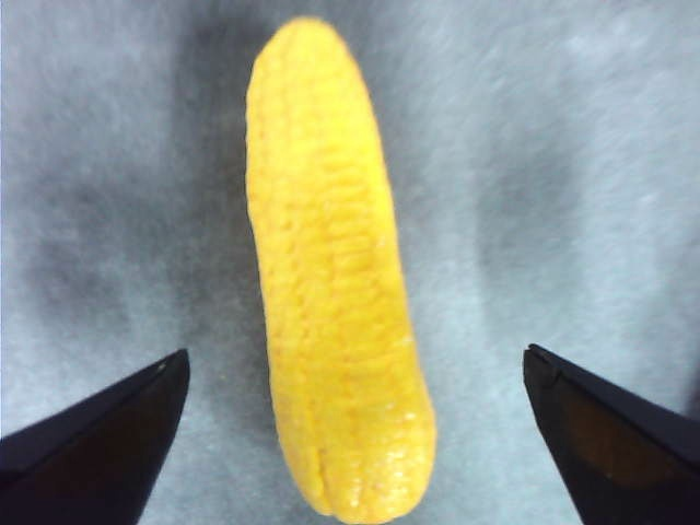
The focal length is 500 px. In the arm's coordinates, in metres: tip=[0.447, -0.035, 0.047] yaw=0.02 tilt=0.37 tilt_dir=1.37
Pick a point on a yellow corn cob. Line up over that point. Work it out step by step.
Yellow corn cob: pixel (353, 410)
Going straight down, the gripper lands at: (357, 363)
Error right in the picture ≈ -0.002 m
Error up in the picture ≈ -0.010 m
Picture right, in the arm's axes = (cos(yaw), sin(yaw)) = (cos(0.02), sin(0.02)) = (1.000, 0.020)
Picture up, in the arm's axes = (-sin(yaw), cos(yaw)) = (-0.020, 1.000)
Move = error right × picture right + error up × picture up = -0.002 × (1.000, 0.020) + (-0.010) × (-0.020, 1.000) = (-0.002, -0.010) m
New position = tip + move = (0.447, -0.035) + (-0.002, -0.010) = (0.445, -0.045) m
Distance to move = √((-0.002)² + (-0.010)²) = 0.010 m
Lined up already (within 0.02 m)? 0.010 < 0.02, so yes
